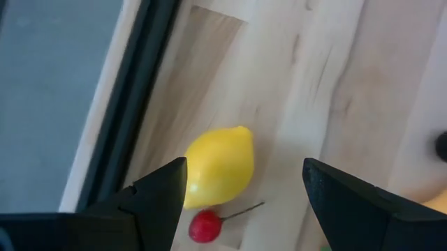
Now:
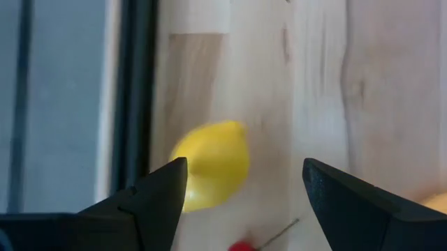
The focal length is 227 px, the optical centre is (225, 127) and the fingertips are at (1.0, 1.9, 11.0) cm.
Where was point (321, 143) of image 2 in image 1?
[301, 144]
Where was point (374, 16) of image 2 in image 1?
[375, 45]
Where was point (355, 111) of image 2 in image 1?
[336, 123]
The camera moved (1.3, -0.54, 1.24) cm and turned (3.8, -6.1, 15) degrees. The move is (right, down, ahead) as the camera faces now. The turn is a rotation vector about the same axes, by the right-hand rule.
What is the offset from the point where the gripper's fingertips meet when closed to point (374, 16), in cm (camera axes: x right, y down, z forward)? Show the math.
Match in image 1: (375, 45)
Lens distortion: small
Corrected for the turn = (375, 45) rotated by (-3.8, 6.1, -15) degrees = (381, 16)
Shift in x = 381 - 374 = 7 px, too small to triangulate
Estimated depth ≈ 14.5 cm
Right of the camera = (x - centre x) * depth / focal length = (374 - 225) * 14.5 / 227 = 9.5 cm
Down from the camera = (y - centre y) * depth / focal length = (16 - 127) * 14.5 / 227 = -7.1 cm
From the fingertips = (right, down, depth) - fingertips = (9.5, -7.1, 14.5) - (1.0, 1.9, 11.0) = (8.5, -9.0, 3.5) cm
Would the fingertips close on that exact spot? no
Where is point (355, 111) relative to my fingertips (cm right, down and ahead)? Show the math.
Match in image 1: (336, 123)
Lens distortion: small, but there's too little parallax to triangulate reliably
Estimated depth ≈ 14.4 cm
Right of the camera ≈ 8.4 cm
Down from the camera ≈ -1.1 cm
From the fingertips = (right, down, depth) - fingertips = (8.4, -1.1, 14.4) - (1.0, 1.9, 11.0) = (7.4, -3.0, 3.4) cm
Would the fingertips close on that exact spot? no
